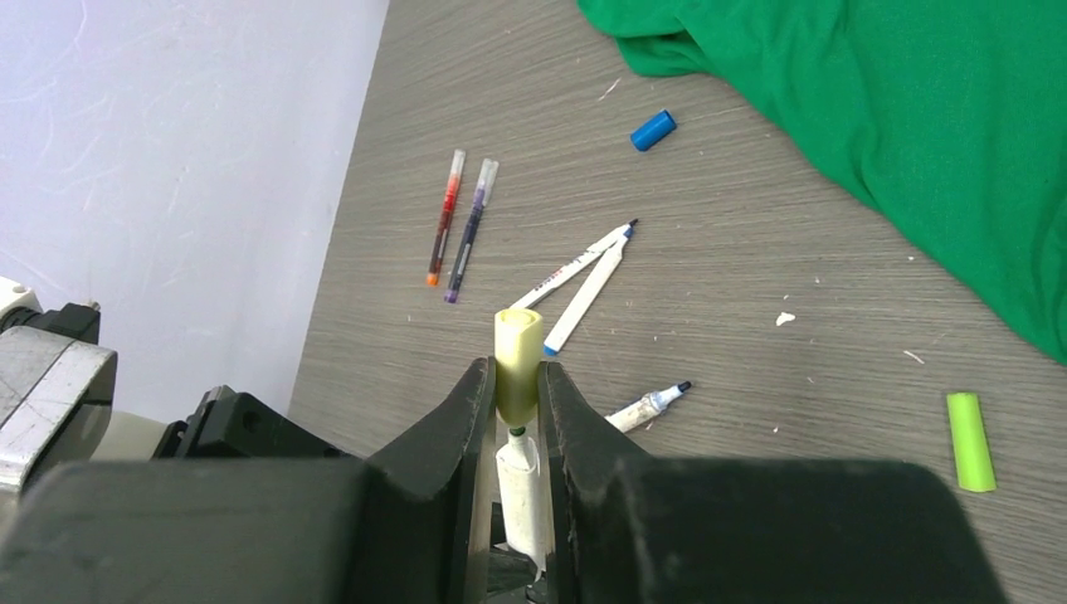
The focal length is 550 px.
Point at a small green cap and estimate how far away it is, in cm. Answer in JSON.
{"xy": [965, 414], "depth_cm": 23.7}
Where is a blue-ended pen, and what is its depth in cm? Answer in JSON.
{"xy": [487, 176], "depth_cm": 51.5}
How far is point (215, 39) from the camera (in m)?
0.659
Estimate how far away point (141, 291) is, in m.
0.618
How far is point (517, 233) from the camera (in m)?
0.477
